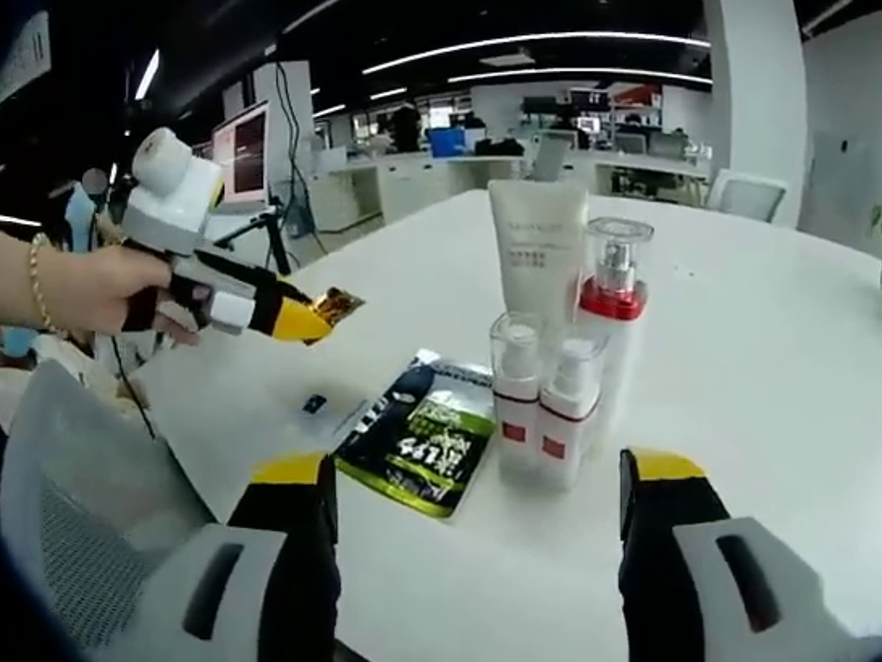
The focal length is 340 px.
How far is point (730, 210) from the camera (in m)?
0.958
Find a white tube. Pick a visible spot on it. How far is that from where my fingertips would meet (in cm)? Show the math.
Where the fingertips would meet: pixel (506, 444), depth: about 12.8 cm
White tube: pixel (538, 215), depth: about 19.6 cm
Forward = object depth - fingertip depth = 19.6 - 12.8 = 6.8 cm
Right of the fingertips: about 2.5 cm
Down from the fingertips: about -10.8 cm
Distance = sqrt(forward^2 + right^2 + down^2) = sqrt(6.8^2 + 2.5^2 + (-10.8)^2) = 13.0 cm
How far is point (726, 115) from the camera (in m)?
1.830
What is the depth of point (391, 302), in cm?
48.2
